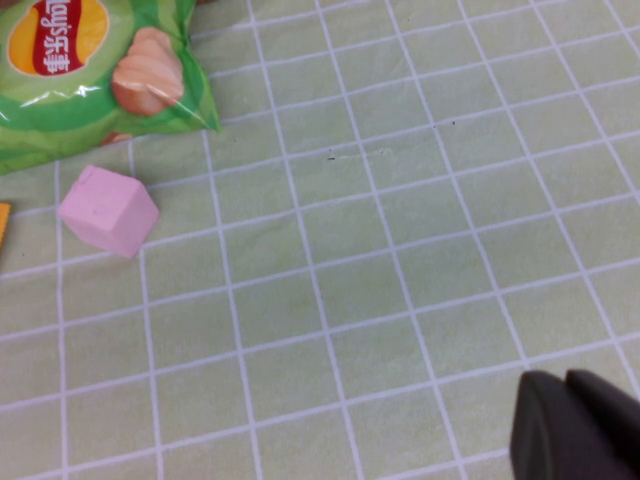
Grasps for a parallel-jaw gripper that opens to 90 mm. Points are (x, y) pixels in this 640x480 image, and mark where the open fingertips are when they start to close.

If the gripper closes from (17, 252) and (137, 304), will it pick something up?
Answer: No

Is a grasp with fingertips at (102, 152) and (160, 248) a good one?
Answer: No

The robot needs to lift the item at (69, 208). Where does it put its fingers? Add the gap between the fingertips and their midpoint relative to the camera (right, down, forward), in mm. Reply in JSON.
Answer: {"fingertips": [[65, 246], [170, 210]], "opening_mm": 64, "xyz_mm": [-119, -15, 364]}

